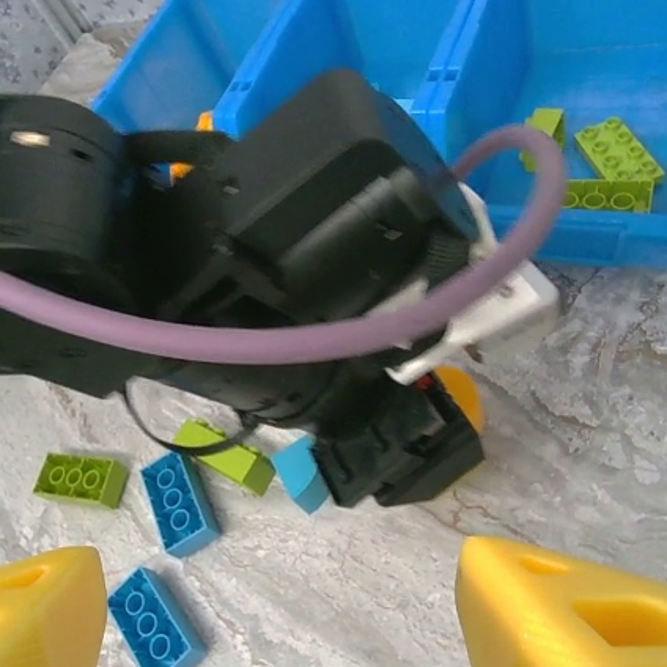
Which way should the gripper move sideways to bump into the lime green brick near [70, 477], left or right, from the camera's view?
A: right B: left
B
If I nudge the blue brick near [167, 647] horizontally to decrease its separation from the gripper, does it move right or left?
A: left B: right
B
